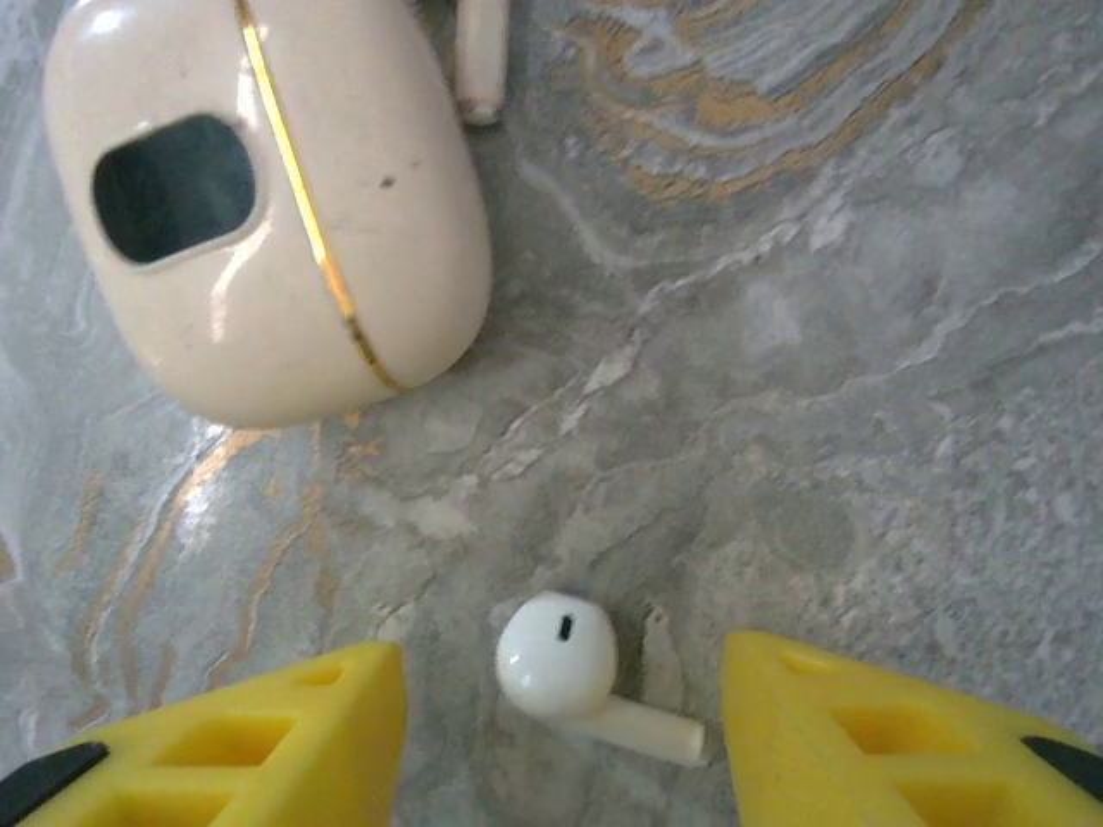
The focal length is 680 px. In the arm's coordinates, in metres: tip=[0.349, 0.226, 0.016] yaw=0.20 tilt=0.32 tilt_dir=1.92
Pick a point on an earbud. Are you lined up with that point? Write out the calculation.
Earbud: pixel (557, 646)
Spot straight below the gripper: (561, 669)
Error right in the image ≈ 0.000 m
Error up in the image ≈ 0.006 m
Image right, in the arm's axes = (cos(yaw), sin(yaw)) = (cos(0.20), sin(0.20)) = (0.980, 0.199)
Image up, in the arm's axes = (-sin(yaw), cos(yaw)) = (-0.199, 0.980)
Move = error right · image right + error up · image up = 0.000 · (0.980, 0.199) + 0.006 · (-0.199, 0.980) = (-0.001, 0.006) m
New position = tip + move = (0.349, 0.226) + (-0.001, 0.006) = (0.348, 0.232) m
Length of the move = √((-0.001)² + 0.006²) = 0.006 m
Lined up (within 0.02 m)? 0.006 < 0.02, so yes
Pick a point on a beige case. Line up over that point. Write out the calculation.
Beige case: pixel (347, 293)
Spot straight below the gripper: (561, 669)
Error right in the image ≈ -0.020 m
Error up in the image ≈ 0.051 m
Image right, in the arm's axes = (cos(yaw), sin(yaw)) = (cos(0.20), sin(0.20)) = (0.980, 0.199)
Image up, in the arm's axes = (-sin(yaw), cos(yaw)) = (-0.199, 0.980)
Move = error right · image right + error up · image up = -0.020 · (0.980, 0.199) + 0.051 · (-0.199, 0.980) = (-0.030, 0.046) m
New position = tip + move = (0.349, 0.226) + (-0.030, 0.046) = (0.319, 0.272) m
Length of the move = √((-0.030)² + 0.046²) = 0.055 m
Lined up already (within 0.02 m)? 0.055 ≥ 0.02, so no
